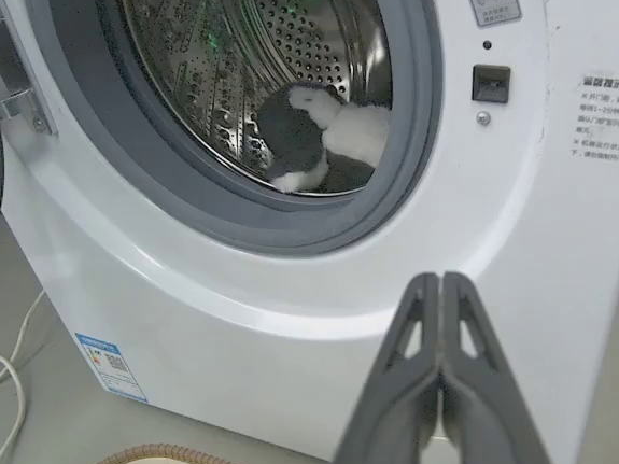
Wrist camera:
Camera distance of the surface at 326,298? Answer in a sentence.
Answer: It's 47.5 centimeters away.
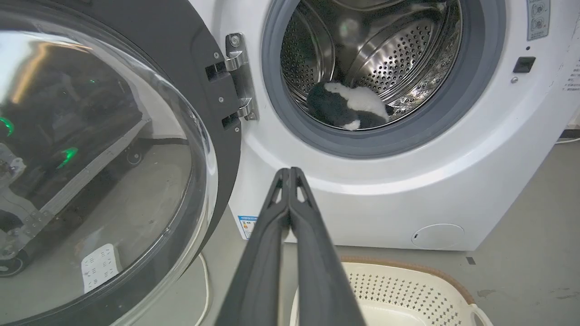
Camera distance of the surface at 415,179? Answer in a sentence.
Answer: It's 43.1 centimeters away.
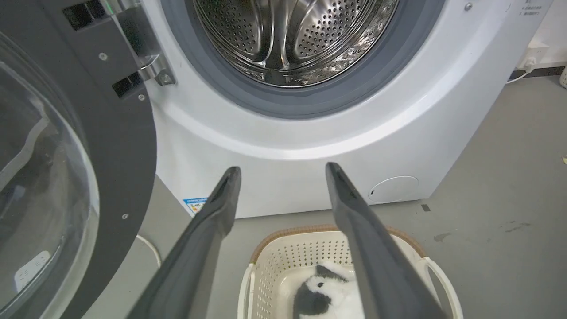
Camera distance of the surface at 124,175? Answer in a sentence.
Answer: It's 26.1 centimeters away.
